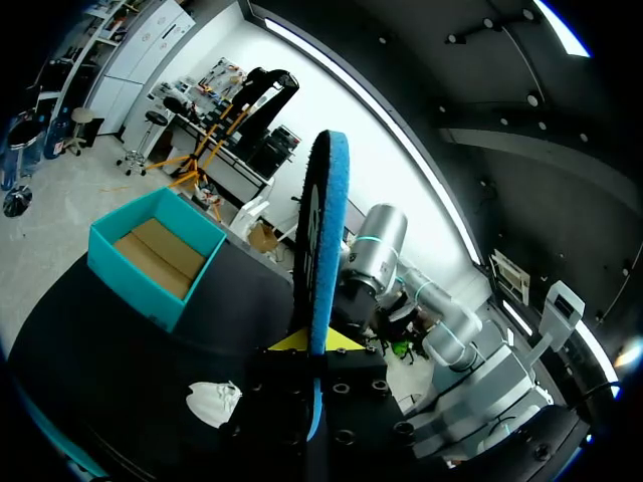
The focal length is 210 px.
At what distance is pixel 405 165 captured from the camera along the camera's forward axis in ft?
10.07

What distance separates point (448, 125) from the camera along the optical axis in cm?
212.9

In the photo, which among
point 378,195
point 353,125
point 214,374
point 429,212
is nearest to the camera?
point 214,374

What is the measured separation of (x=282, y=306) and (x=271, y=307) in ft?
0.24

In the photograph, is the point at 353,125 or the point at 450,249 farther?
the point at 450,249

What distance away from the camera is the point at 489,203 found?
9.734 feet

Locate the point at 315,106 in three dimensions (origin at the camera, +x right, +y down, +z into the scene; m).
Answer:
(-0.054, -1.980, 2.550)

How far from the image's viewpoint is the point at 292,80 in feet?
5.61

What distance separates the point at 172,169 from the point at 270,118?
1.54 metres

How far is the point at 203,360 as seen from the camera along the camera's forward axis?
41.9cm

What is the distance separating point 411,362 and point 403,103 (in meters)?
4.52

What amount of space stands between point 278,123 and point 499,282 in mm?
4992

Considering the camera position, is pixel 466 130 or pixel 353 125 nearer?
pixel 466 130

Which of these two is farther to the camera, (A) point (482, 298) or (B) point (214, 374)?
(A) point (482, 298)

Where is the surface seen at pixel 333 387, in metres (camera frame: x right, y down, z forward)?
(0.005, 0.054, 0.068)

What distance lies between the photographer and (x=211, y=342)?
483 millimetres

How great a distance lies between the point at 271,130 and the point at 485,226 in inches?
163.13

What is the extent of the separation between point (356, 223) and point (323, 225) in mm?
3315

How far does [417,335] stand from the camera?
3408 millimetres

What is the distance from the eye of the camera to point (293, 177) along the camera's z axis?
2960 mm

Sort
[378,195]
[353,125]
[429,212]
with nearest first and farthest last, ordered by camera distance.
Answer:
[353,125]
[378,195]
[429,212]

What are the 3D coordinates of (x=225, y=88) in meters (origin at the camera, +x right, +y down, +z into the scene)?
(-1.386, -2.318, 2.255)

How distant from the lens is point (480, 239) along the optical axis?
3.36 metres
